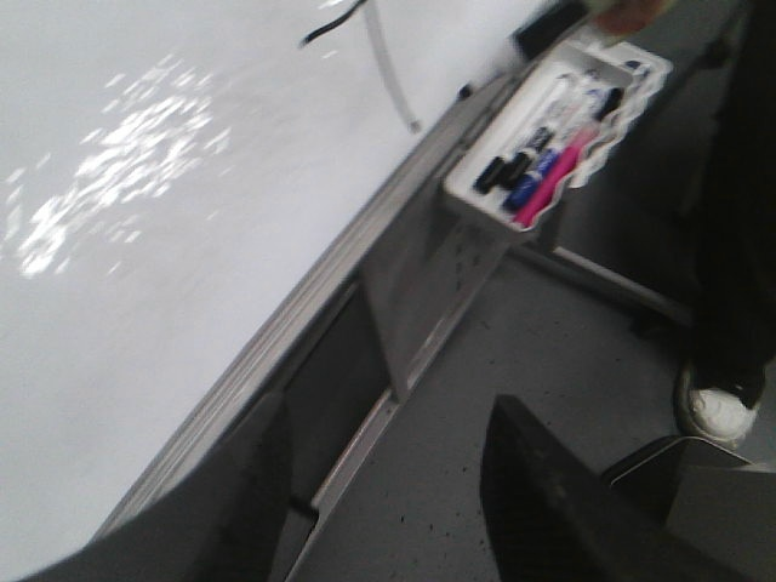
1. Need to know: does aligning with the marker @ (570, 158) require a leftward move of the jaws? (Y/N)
N
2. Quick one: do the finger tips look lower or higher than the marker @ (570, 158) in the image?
lower
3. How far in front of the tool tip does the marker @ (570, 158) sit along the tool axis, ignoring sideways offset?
41.0 cm
